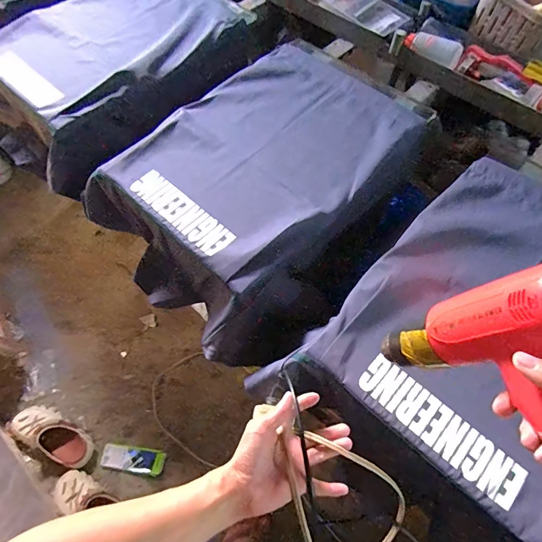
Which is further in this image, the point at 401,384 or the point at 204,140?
the point at 204,140

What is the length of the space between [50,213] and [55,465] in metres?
1.19

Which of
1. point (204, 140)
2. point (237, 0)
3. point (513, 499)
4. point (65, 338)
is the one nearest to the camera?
point (513, 499)

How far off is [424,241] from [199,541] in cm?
56.0

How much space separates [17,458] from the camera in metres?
1.31

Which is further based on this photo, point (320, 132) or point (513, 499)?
point (320, 132)

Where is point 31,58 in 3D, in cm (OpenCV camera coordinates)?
(-64.2, -56.9, 105.1)

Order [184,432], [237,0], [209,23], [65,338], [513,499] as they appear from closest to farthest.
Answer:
[513,499]
[209,23]
[237,0]
[184,432]
[65,338]

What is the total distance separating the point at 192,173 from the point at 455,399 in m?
0.61

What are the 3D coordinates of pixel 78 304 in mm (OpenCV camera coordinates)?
(-829, 144, 1688)

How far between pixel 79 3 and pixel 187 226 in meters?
0.95

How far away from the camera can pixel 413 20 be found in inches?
40.08

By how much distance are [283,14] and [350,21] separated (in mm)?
201

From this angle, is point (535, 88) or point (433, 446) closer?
point (433, 446)

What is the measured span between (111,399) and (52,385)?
0.23m

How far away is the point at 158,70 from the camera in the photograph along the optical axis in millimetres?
968

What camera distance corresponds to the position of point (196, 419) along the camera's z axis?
1417mm

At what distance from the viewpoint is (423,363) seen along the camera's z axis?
436 mm

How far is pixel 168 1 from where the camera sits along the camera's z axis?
1178 mm

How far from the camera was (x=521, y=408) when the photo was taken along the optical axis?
330mm

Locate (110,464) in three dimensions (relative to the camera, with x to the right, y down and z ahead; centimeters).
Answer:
(-53.7, 65.0, 131.7)

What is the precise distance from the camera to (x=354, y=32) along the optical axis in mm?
1057

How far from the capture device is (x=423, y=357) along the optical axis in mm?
431
